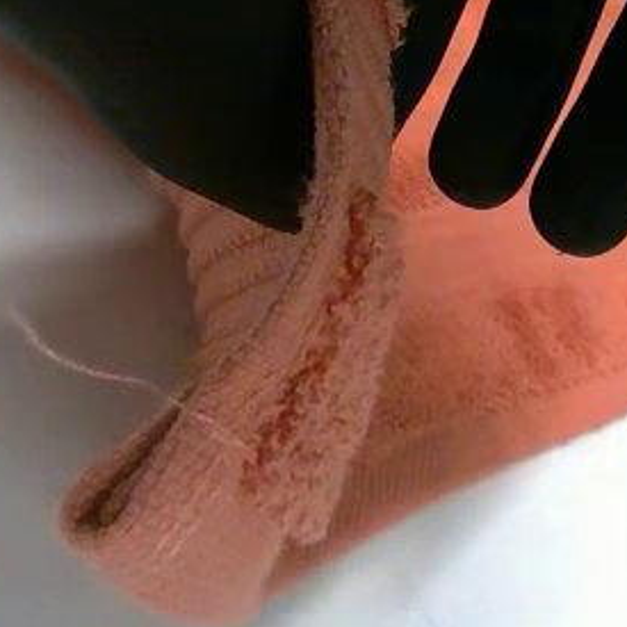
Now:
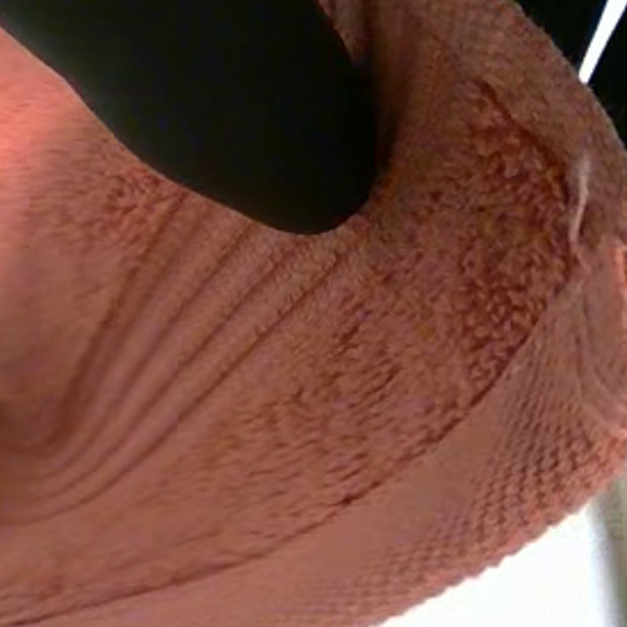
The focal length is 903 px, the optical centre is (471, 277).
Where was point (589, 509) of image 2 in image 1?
out of view
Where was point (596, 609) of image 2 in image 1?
out of view
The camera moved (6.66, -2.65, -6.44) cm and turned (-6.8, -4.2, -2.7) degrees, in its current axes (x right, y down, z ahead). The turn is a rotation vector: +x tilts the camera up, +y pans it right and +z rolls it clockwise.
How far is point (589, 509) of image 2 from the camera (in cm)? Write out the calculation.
Match in image 1: out of view, so can't triangulate
Estimated depth ≈ 34.2 cm
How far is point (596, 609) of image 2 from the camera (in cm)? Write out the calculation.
Match in image 1: out of view, so can't triangulate
Estimated depth ≈ 32.3 cm
